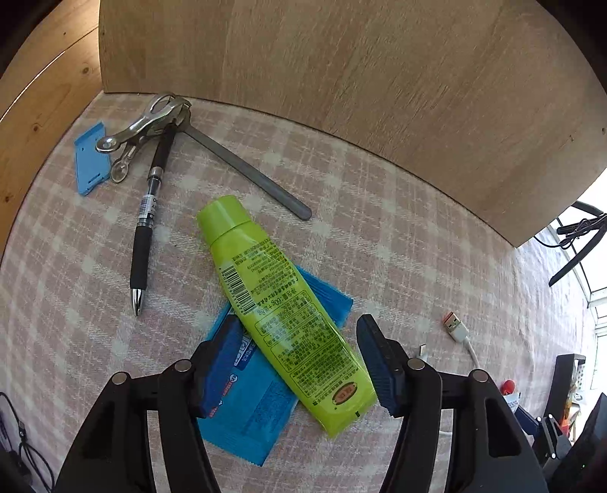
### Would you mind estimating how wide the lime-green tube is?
1.4 in

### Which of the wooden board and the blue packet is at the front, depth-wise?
the blue packet

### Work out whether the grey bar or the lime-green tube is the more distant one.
the grey bar

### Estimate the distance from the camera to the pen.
4.3 in

